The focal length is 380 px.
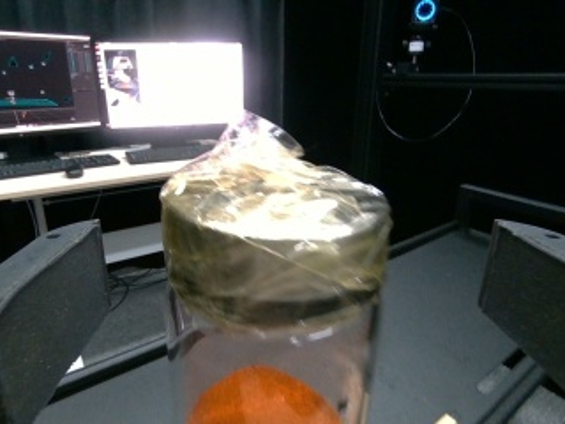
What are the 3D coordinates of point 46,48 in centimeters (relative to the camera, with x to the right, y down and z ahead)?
(-97.8, -67.9, 151.4)

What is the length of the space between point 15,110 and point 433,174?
1.596 metres

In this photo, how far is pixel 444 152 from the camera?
1164mm

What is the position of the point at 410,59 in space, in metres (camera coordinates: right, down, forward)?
(0.385, -0.462, 1.188)

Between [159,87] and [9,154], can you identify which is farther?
[159,87]

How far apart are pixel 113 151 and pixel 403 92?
1279 mm

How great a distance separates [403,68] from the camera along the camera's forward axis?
1.192 metres

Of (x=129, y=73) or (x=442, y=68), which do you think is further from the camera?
(x=129, y=73)

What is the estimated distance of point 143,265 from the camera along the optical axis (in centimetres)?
219.5

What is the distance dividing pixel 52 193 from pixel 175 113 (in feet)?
2.468

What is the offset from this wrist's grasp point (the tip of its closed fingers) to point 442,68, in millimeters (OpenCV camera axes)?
(474, -438, 1065)

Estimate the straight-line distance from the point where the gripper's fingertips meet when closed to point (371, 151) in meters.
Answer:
1.242

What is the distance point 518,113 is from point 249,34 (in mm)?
1508

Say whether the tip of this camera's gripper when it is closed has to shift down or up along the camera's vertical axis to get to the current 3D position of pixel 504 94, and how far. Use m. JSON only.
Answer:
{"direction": "up", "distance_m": 0.304}

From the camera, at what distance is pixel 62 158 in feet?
5.144

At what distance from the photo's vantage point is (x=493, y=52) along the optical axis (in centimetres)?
105.9

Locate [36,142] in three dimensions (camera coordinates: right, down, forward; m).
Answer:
(-1.091, -0.309, 1.615)

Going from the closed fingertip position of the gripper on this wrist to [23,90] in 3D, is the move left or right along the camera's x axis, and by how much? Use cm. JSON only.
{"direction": "left", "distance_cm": 105.8}

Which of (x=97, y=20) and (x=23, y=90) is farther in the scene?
(x=97, y=20)

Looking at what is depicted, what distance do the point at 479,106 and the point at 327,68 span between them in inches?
19.09

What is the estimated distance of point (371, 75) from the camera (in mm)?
1214

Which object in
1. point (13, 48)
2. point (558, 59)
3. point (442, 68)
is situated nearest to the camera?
point (558, 59)

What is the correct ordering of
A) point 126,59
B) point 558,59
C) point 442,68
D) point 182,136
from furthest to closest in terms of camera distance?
point 182,136 > point 126,59 > point 442,68 > point 558,59

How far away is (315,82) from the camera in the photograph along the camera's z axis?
1.321 meters

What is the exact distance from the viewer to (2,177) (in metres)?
1.346

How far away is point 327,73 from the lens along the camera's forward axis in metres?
1.299

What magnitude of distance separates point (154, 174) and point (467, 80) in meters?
1.078
